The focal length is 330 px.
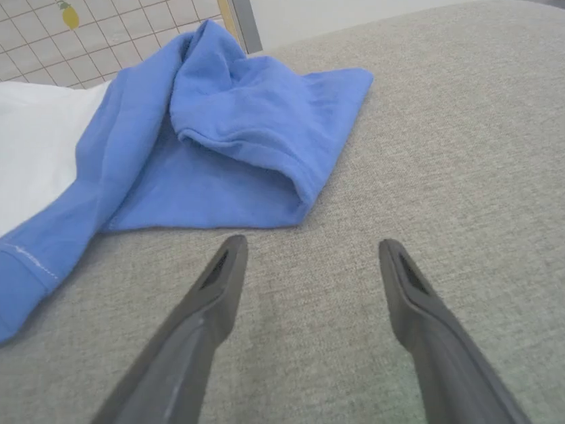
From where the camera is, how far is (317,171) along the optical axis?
137 millimetres

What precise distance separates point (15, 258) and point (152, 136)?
0.258 feet

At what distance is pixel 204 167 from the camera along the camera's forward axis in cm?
16.2

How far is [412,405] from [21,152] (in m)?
0.256

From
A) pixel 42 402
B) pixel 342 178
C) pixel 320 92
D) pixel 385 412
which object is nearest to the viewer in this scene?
pixel 385 412

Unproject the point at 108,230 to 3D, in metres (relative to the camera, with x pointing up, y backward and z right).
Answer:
(-0.008, -0.152, -0.077)

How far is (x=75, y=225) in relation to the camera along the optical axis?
14.5 centimetres

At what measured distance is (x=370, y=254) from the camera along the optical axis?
0.117 metres

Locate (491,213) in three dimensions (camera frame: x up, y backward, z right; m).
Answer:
(0.000, -0.122, 0.080)

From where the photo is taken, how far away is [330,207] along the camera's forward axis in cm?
13.6

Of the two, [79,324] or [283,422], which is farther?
[79,324]

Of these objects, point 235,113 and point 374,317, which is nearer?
point 374,317

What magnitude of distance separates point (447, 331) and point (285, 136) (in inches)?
3.75

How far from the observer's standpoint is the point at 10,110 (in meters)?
0.249

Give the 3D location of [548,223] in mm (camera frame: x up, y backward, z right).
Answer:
(-4, -116, 98)

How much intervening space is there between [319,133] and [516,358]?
0.109 meters

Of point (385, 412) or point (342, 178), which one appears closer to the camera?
point (385, 412)

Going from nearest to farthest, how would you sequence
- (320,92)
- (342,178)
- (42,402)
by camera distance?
(42,402)
(342,178)
(320,92)

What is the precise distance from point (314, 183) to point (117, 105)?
0.411 ft

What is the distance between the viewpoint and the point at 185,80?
188 millimetres

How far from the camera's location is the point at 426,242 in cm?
11.7

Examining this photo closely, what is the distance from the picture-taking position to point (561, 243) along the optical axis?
0.109m
